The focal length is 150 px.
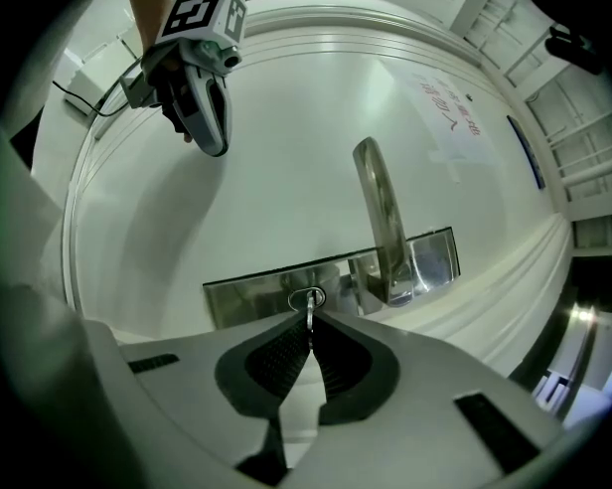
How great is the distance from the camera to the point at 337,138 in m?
0.17

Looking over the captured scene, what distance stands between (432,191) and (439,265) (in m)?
0.10

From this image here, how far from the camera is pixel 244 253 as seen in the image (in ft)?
0.56

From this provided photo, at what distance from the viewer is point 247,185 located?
17.6 centimetres

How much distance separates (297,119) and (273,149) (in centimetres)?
6.0

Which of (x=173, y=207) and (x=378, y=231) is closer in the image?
(x=378, y=231)

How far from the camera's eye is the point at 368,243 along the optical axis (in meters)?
0.16

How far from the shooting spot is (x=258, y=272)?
167mm

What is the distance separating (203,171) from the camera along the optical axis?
18.2 cm

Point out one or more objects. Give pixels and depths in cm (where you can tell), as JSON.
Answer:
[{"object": "lock plate", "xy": [250, 292], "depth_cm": 15.8}, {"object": "small metal key", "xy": [310, 312]}, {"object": "handle", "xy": [382, 219], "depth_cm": 9.7}]

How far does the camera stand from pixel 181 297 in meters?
0.17

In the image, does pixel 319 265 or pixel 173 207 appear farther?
pixel 173 207

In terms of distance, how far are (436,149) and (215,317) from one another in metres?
0.40

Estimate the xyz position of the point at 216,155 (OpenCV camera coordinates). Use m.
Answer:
(-0.109, -0.106, 0.150)

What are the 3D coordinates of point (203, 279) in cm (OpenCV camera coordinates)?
(-13.3, 4.6, 17.2)

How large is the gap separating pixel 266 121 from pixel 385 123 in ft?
0.58

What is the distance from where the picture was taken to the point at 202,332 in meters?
0.17

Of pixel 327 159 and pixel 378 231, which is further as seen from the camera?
pixel 327 159
